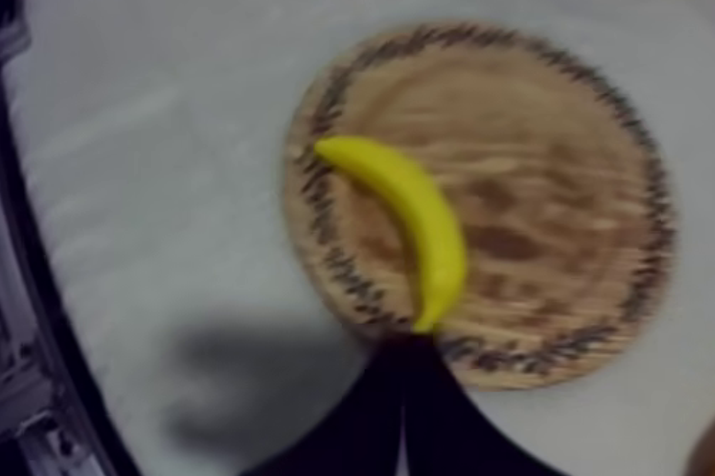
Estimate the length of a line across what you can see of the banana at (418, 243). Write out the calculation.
Actual size ≈ 12.7 cm
Opposite edges: (360, 137), (452, 306)
Size in pixels = √((452 - 360)² + (306 - 137)²) = 192 px
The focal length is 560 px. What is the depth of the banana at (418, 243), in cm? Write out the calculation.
Depth = focal length × actual size / size in pixels = 560 × 12.7 / 192 = 37.0 cm
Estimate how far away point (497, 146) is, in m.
0.415
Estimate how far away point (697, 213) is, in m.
0.433
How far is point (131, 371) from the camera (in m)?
0.307
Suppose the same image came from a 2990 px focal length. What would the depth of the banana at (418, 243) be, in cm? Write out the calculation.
Depth = focal length × actual size / size in pixels = 2990 × 12.7 / 192 = 197.8 cm
